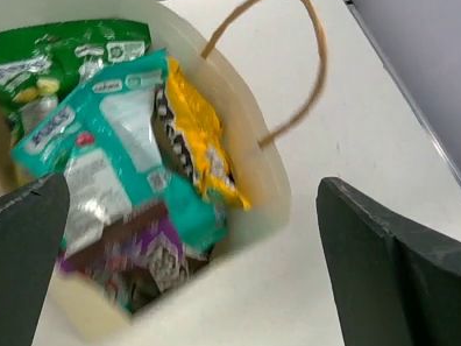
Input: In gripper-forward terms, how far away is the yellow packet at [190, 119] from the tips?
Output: approximately 12.5 centimetres
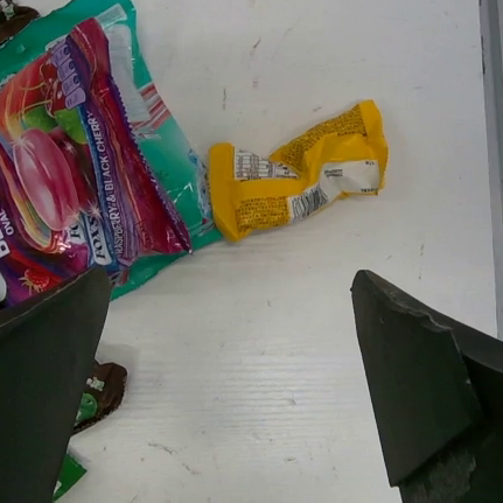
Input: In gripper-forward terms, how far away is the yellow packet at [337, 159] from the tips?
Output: approximately 13.0 centimetres
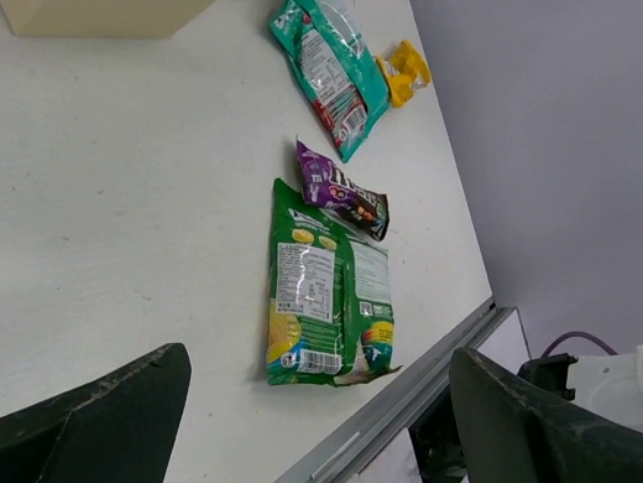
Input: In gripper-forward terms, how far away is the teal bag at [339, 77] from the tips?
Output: approximately 37.9 centimetres
